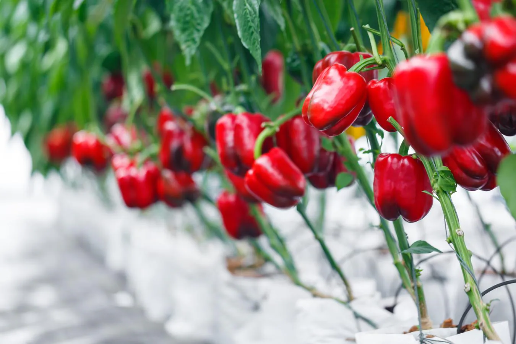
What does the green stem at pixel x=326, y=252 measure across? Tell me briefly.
The green stem at pixel x=326, y=252 is roughly 0.010 metres across.
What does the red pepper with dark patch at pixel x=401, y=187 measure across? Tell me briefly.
The red pepper with dark patch at pixel x=401, y=187 is roughly 0.072 metres across.
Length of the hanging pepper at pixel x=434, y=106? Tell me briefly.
The object referred to as the hanging pepper at pixel x=434, y=106 is roughly 0.093 metres long.
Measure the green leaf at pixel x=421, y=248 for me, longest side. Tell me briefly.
The physical length of the green leaf at pixel x=421, y=248 comes to roughly 0.050 metres.
